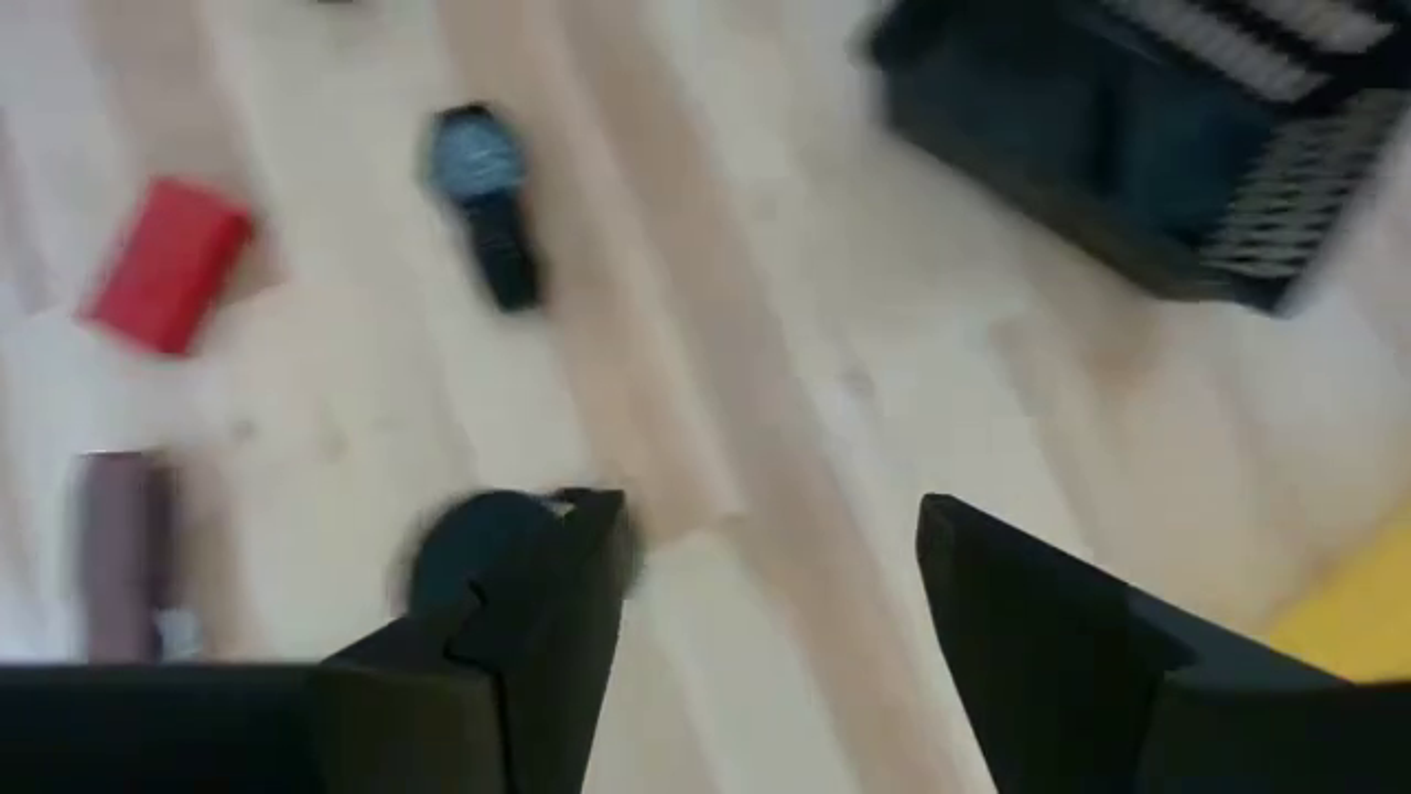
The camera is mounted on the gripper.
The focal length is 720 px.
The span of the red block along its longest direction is 6 cm.
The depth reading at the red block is 26 cm.
